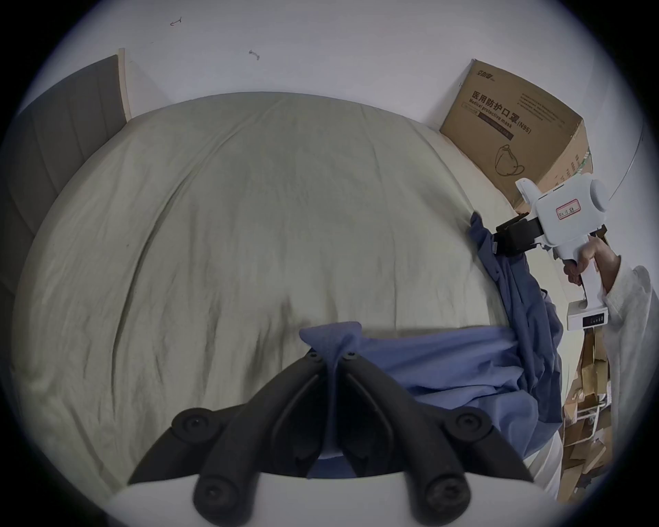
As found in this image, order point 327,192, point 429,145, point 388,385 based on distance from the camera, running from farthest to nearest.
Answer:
point 429,145, point 327,192, point 388,385

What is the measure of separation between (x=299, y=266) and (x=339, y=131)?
1.151 feet

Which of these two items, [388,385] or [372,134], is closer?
[388,385]

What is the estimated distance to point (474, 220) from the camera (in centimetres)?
26.8

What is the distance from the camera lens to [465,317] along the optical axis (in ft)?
0.594

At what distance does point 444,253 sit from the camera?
0.225 m

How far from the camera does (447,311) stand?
18.0cm

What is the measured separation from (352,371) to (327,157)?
30.0cm

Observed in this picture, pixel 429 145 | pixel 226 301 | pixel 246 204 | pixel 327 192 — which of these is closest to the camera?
pixel 226 301

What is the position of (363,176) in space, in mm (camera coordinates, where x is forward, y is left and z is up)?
(273, -51, 133)

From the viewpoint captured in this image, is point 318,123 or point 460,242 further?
point 318,123

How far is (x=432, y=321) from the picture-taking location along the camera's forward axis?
170mm

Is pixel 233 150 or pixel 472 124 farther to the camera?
pixel 472 124

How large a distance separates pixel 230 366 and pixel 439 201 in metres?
0.366

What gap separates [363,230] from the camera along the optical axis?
0.693 ft

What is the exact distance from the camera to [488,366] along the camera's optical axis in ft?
0.497

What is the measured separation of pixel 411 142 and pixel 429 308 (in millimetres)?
481

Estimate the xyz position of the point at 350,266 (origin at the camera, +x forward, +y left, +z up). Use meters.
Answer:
(0.182, -0.020, -0.002)

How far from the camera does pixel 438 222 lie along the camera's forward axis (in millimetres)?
258

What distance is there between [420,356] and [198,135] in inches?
19.17

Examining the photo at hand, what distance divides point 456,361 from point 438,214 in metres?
0.215

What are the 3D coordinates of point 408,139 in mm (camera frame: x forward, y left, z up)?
(455, -224, 355)

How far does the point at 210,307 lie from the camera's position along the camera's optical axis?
133mm
